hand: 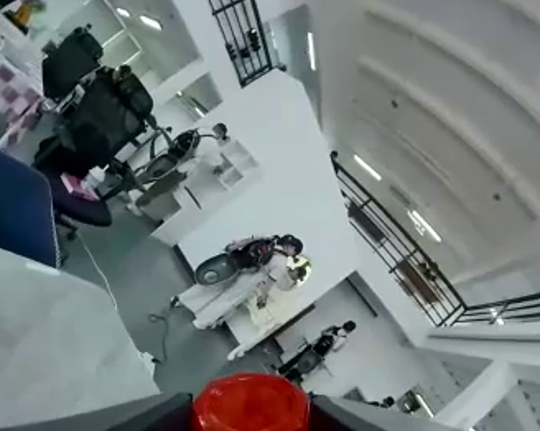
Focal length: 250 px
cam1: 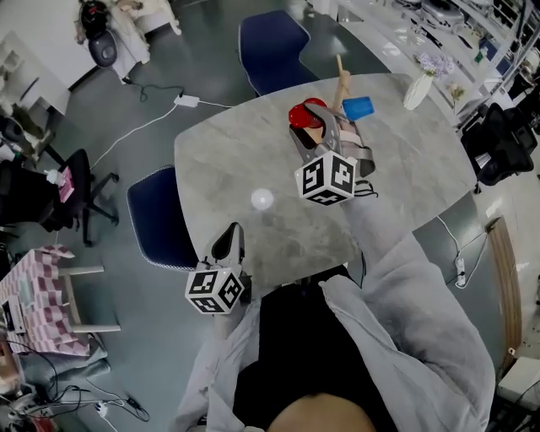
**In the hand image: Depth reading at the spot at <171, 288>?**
It's 9.1 ft away.

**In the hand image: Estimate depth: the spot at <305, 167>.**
The depth is 13.0 ft.

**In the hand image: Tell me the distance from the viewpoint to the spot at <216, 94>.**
16.2 ft, roughly.

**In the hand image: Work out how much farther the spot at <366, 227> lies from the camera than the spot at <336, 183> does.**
Around 4.6 ft, I think.

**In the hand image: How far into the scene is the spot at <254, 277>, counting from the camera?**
Looks like 8.0 ft.

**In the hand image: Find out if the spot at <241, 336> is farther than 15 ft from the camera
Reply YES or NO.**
NO

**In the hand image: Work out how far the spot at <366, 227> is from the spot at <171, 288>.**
Looks like 13.3 ft.

